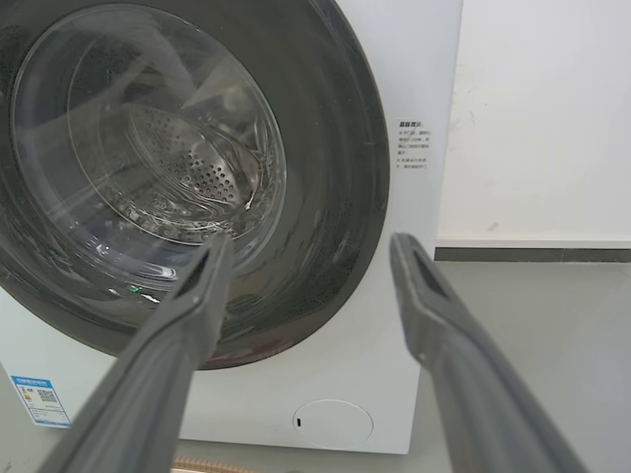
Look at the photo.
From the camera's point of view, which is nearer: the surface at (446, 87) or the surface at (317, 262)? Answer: the surface at (446, 87)
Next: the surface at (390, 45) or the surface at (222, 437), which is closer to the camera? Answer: the surface at (390, 45)
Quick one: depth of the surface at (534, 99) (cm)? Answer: 91.0 centimeters
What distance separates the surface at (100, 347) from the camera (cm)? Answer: 49.9 centimeters
